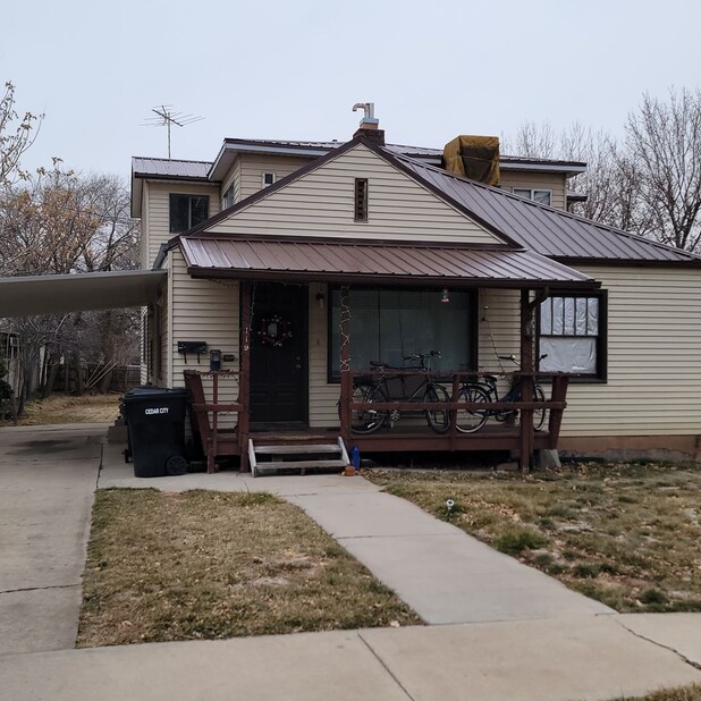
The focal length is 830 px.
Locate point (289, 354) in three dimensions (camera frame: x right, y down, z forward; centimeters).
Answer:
(-96, 6, 1315)

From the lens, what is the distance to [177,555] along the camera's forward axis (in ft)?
22.2

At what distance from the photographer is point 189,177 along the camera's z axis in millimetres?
18666

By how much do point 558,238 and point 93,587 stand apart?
11.2 metres

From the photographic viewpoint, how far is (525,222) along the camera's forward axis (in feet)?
50.3

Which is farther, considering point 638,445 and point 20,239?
point 20,239

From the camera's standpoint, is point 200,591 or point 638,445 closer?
point 200,591

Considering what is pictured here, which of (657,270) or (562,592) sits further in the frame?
(657,270)

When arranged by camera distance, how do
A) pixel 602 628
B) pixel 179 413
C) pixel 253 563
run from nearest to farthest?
pixel 602 628 → pixel 253 563 → pixel 179 413

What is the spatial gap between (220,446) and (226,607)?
627 cm

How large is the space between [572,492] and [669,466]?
14.4 feet

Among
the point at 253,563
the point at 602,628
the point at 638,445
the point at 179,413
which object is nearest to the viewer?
the point at 602,628

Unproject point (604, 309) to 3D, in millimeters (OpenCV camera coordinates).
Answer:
(4405, -720, 14387)

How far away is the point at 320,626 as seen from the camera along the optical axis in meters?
5.21

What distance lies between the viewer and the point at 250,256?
38.7 feet

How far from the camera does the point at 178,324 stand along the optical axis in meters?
12.4

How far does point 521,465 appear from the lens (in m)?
12.7

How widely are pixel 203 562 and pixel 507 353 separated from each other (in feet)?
27.8

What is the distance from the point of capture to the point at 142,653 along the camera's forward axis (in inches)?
187

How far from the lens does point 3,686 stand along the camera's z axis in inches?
169

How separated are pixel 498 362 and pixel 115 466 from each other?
6.37m

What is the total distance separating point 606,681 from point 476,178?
15.3 m

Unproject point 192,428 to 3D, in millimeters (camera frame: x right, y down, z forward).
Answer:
(-2360, 1158, 12358)
